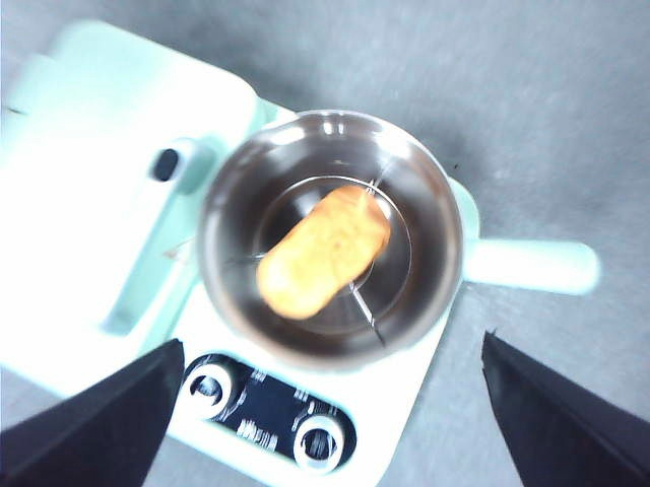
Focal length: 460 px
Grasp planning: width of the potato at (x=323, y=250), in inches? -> 1.8 inches, roughly.
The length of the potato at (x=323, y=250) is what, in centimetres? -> I'd say 8.8 centimetres.
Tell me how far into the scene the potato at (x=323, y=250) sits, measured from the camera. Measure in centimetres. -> The depth is 26.1 centimetres.
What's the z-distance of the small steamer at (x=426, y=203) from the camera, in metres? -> It's about 0.263 metres away.
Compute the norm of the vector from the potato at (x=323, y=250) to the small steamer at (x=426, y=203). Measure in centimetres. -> Straight line: 6.5 centimetres.
